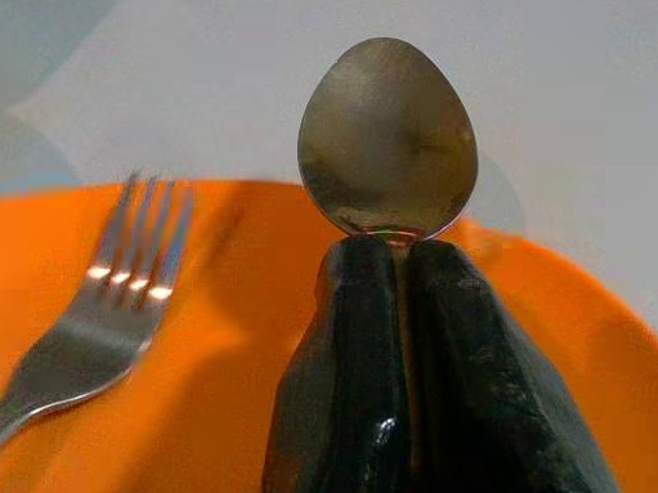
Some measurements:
**Question:** Would you mind estimating how wide the metal spoon is? No need to be exact.
**Answer:** 46 millimetres

**Question:** How far does the metal spoon lie from the point of view of this shot? No need to be exact.
**Answer:** 121 millimetres

